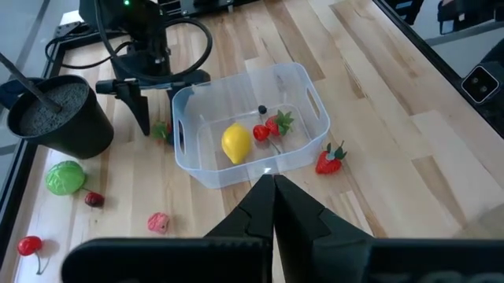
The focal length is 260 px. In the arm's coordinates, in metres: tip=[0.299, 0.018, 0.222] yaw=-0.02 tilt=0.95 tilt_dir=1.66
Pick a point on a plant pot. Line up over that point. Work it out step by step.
Plant pot: pixel (75, 132)
Going straight down, the gripper lands at: (292, 268)
Error right in the image ~ -0.301 m
Error up in the image ~ 0.177 m
Image right, in the arm's axes = (cos(yaw), sin(yaw)) = (cos(-0.02), sin(-0.02)) = (1.000, -0.020)
Image up, in the arm's axes = (-sin(yaw), cos(yaw)) = (0.020, 1.000)
Move = error right * image right + error up * image up = -0.301 * (1.000, -0.020) + 0.177 * (0.020, 1.000) = (-0.297, 0.183) m
Goal = tip + move = (0.299, 0.018) + (-0.297, 0.183) = (0.002, 0.201) m
Distance to move = sqrt((-0.297)**2 + 0.183**2) = 0.349 m
Lined up to begin with (within 0.02 m)? 0.349 >= 0.02, so no
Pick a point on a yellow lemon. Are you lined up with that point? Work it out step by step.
Yellow lemon: pixel (237, 140)
Going straight down, the gripper lands at: (292, 268)
Error right in the image ~ -0.062 m
Error up in the image ~ 0.159 m
Image right, in the arm's axes = (cos(yaw), sin(yaw)) = (cos(-0.02), sin(-0.02)) = (1.000, -0.020)
Image up, in the arm's axes = (-sin(yaw), cos(yaw)) = (0.020, 1.000)
Move = error right * image right + error up * image up = -0.062 * (1.000, -0.020) + 0.159 * (0.020, 1.000) = (-0.059, 0.160) m
Goal = tip + move = (0.299, 0.018) + (-0.059, 0.160) = (0.240, 0.178) m
Distance to move = sqrt((-0.059)**2 + 0.160**2) = 0.171 m
Lined up (within 0.02 m)? 0.171 >= 0.02, so no
